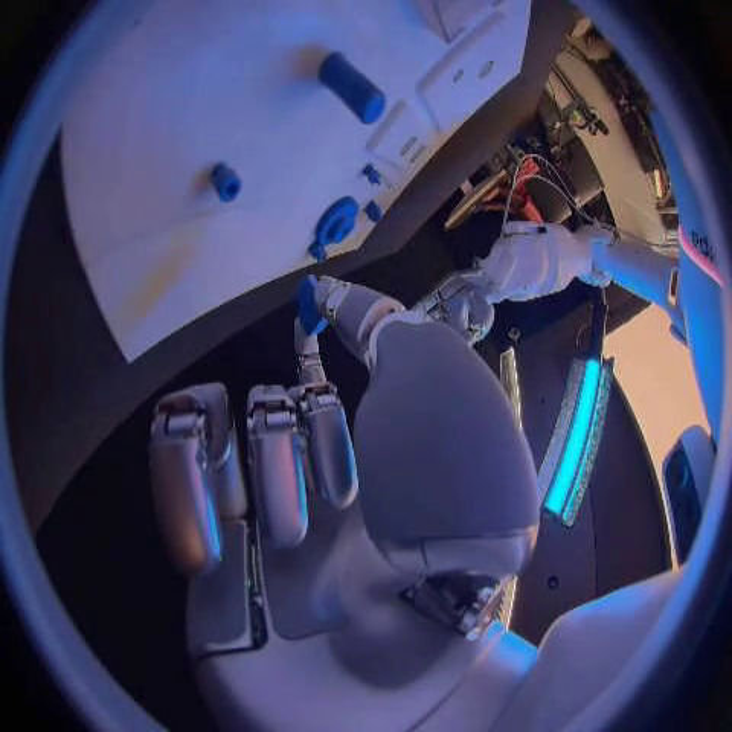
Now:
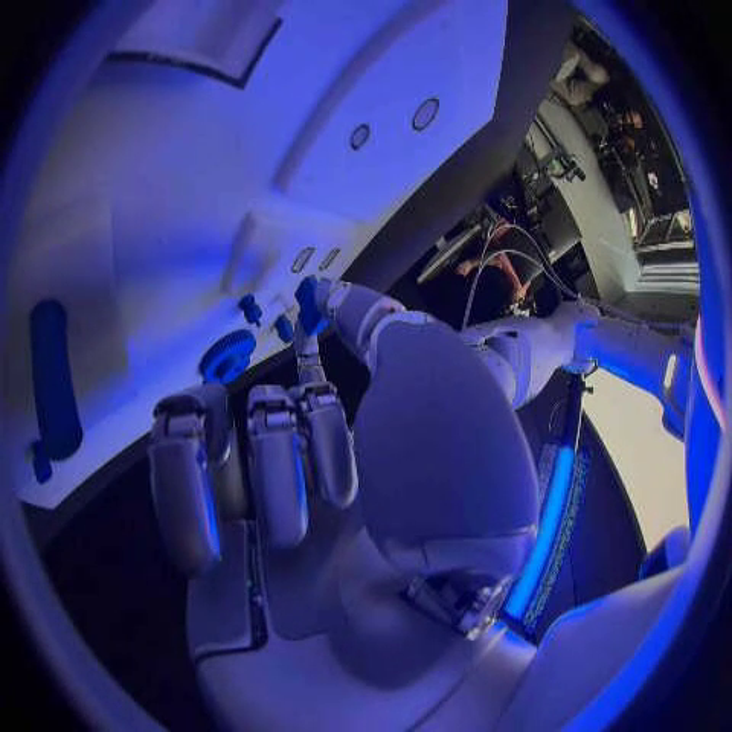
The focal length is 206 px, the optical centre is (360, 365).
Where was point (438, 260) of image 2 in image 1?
[464, 205]
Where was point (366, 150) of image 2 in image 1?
[457, 85]
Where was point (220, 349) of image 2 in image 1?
[340, 205]
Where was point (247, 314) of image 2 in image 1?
[370, 176]
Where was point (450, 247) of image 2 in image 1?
[476, 193]
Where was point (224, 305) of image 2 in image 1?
[359, 164]
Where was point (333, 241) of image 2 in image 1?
[423, 141]
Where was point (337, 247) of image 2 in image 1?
[423, 148]
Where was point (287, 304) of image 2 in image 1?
[379, 189]
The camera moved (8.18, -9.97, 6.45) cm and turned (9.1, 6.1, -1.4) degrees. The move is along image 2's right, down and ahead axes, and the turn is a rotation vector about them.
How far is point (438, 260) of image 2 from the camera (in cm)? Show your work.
Match in image 1: (464, 205)
Lens distortion: too large to triangulate
Estimated depth: about 136.2 cm
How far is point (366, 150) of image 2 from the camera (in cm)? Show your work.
Match in image 1: (457, 85)
Lens distortion: too large to triangulate
Estimated depth: about 9.0 cm
